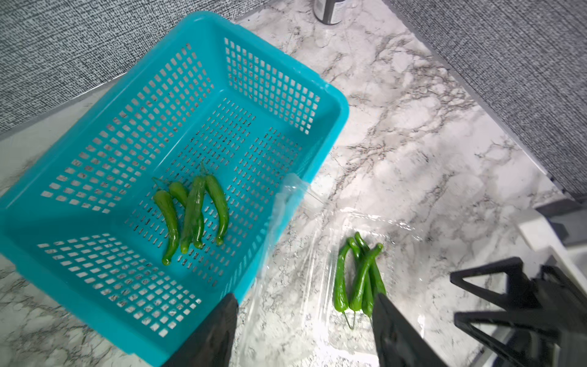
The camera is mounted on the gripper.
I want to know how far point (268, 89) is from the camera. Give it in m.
0.325 meters

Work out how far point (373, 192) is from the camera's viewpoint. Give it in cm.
35.4 centimeters

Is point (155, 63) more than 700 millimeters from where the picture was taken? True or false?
false

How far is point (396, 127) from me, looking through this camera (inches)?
15.4 inches

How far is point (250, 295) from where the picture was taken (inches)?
11.8 inches

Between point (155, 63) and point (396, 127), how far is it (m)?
0.398 meters

